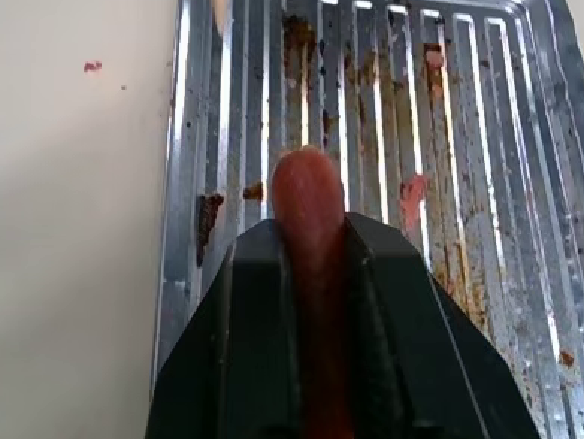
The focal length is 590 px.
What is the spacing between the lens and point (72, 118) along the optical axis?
0.575ft

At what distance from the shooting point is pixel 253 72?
18.5 centimetres

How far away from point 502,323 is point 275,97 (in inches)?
3.85

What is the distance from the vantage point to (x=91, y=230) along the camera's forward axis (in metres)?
0.17

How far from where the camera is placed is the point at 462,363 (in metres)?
0.07

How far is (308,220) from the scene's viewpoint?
0.287 ft

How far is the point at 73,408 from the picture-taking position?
154 millimetres

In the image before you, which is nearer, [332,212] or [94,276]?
[332,212]

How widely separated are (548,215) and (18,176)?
0.17 m

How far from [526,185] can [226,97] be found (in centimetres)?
10.2

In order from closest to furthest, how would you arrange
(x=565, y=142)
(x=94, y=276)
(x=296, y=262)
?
(x=296, y=262) < (x=94, y=276) < (x=565, y=142)

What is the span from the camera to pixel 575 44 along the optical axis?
0.21 meters

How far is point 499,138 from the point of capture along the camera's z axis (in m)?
0.20

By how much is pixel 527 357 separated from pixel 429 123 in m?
0.08

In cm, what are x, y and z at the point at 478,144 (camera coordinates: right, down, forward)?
(6.3, -2.5, 19.7)

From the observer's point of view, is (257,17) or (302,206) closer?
(302,206)

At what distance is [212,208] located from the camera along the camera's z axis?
0.551 feet

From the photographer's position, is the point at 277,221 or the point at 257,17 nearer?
the point at 277,221

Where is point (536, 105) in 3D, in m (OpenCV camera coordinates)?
(0.086, -0.040, 0.205)

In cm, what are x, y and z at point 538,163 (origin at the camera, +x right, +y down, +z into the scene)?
(8.3, -1.9, 19.8)

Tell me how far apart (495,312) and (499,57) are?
91 mm

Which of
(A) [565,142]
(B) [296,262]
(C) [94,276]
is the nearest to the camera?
(B) [296,262]
